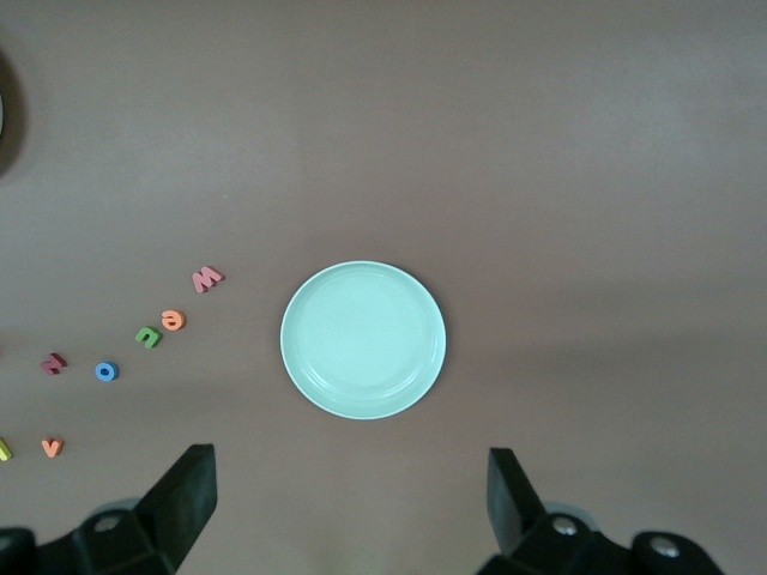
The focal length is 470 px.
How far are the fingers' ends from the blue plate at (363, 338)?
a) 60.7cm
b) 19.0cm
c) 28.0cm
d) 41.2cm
d) 41.2cm
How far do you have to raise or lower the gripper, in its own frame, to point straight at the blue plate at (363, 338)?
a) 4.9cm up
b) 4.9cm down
b) 4.9cm down
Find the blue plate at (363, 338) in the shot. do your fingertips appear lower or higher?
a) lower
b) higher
a) lower
